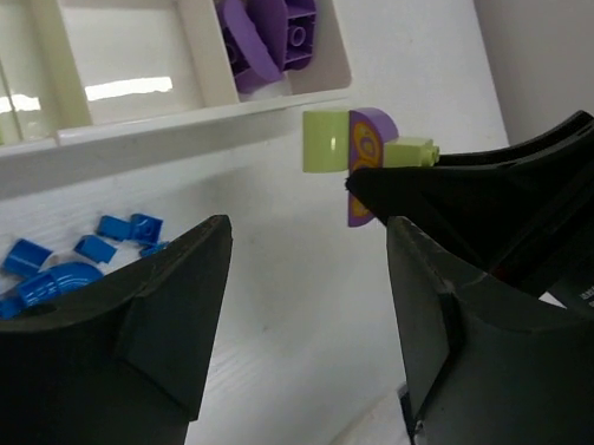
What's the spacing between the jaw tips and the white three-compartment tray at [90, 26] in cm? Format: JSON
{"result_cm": 20.0}
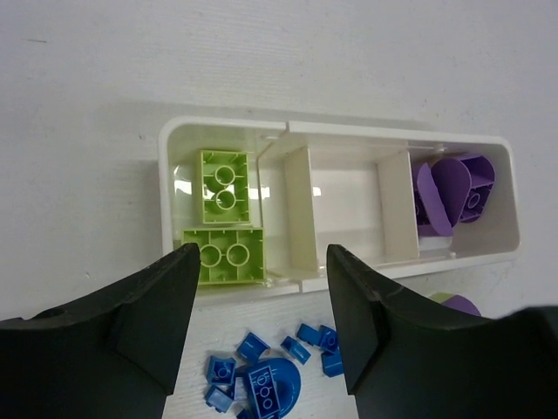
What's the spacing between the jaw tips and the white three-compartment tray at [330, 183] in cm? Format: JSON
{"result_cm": 13.7}
